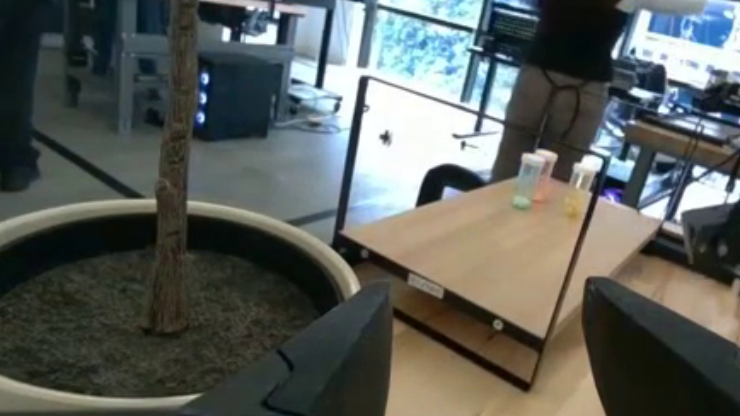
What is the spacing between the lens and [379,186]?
2.791m

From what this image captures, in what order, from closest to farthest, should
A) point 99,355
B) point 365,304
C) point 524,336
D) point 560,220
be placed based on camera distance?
point 365,304 → point 99,355 → point 524,336 → point 560,220

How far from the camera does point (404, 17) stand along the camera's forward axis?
4.576m

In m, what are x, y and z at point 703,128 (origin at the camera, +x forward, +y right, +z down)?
(1.868, 1.211, -0.289)

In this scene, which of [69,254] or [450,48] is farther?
[450,48]

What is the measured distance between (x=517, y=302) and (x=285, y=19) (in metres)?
3.567

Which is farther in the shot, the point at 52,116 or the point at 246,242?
the point at 52,116

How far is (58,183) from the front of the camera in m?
2.421

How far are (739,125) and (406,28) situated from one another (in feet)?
10.295

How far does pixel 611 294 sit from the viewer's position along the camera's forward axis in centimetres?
9.1

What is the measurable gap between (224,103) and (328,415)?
11.080ft

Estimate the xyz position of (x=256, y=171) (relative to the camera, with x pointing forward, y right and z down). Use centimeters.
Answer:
(298.5, -57.9, -19.2)

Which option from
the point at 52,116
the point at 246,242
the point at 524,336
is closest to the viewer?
the point at 246,242

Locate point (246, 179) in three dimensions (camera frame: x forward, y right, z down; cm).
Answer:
(282.2, -59.7, -13.9)

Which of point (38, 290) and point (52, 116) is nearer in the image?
point (38, 290)

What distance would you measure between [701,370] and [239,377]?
56 millimetres

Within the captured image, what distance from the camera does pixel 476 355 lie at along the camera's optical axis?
0.416 meters

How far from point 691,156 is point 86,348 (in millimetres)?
2013

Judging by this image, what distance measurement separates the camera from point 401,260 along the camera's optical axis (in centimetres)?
45.3

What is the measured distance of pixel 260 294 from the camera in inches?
9.27

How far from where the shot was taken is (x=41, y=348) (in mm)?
180

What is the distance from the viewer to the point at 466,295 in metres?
0.416

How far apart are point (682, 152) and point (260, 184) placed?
1.907 meters
